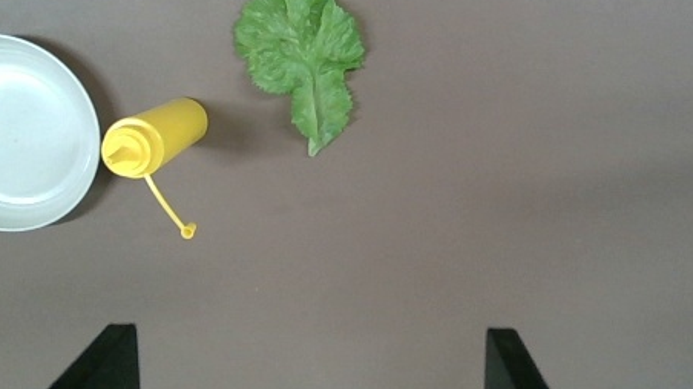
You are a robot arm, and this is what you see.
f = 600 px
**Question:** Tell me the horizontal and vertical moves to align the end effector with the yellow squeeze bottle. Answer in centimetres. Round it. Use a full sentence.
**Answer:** The lateral and vertical move bringing the gripper in line with the yellow squeeze bottle is 15 centimetres left and 1 centimetre up.

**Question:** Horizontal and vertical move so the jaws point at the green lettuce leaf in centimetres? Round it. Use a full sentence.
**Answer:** For a straight-on approach to the green lettuce leaf, shift the end effector 4 centimetres left and 9 centimetres up.

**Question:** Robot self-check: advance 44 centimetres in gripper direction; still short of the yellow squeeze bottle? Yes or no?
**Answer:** No.

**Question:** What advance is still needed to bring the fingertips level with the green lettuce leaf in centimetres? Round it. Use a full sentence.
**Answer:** Ignoring sideways offset, the green lettuce leaf is ahead of the fingertips along the approach axis by 42 centimetres.

